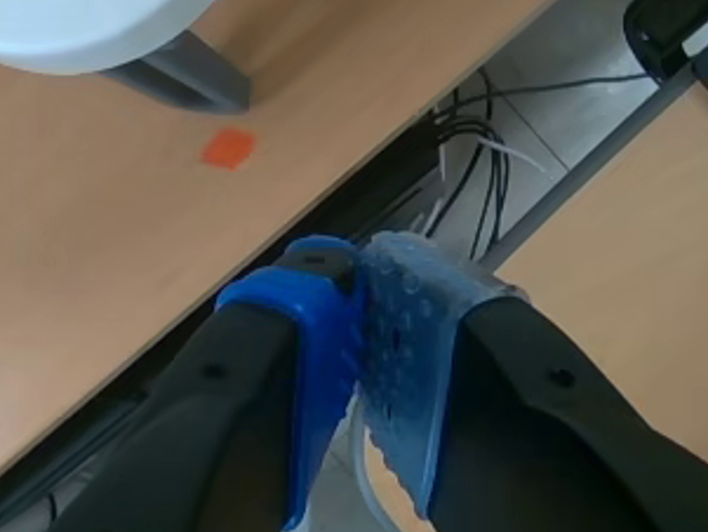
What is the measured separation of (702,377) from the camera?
1.404ft

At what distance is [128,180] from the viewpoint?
0.474 meters

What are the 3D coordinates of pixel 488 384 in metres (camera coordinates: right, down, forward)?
(0.014, 0.012, 0.099)

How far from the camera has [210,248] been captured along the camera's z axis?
0.470 meters

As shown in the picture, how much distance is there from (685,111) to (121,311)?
0.290m

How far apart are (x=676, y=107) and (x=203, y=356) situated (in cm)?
37.6

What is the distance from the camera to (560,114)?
3.642ft

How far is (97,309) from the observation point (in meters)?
0.477

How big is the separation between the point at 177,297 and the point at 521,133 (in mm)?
724

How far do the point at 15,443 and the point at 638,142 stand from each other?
1.142 feet

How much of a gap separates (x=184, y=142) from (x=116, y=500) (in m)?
0.411

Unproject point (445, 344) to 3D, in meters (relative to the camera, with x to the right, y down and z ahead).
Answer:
(0.010, 0.009, 0.108)

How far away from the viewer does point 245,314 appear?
107 mm

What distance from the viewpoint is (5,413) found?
0.482 metres

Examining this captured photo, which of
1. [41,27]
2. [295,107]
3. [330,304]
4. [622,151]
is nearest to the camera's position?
[330,304]

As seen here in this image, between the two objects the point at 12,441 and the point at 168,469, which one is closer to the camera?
the point at 168,469

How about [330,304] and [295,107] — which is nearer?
[330,304]

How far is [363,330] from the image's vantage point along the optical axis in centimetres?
13.2

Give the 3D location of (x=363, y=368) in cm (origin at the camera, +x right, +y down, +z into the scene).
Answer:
(0.1, 1.5, 13.5)

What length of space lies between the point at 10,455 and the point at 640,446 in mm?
459

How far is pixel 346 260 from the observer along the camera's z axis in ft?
0.422

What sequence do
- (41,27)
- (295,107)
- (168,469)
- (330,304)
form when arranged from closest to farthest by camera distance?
1. (168,469)
2. (330,304)
3. (41,27)
4. (295,107)

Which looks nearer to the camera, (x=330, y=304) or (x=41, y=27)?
(x=330, y=304)
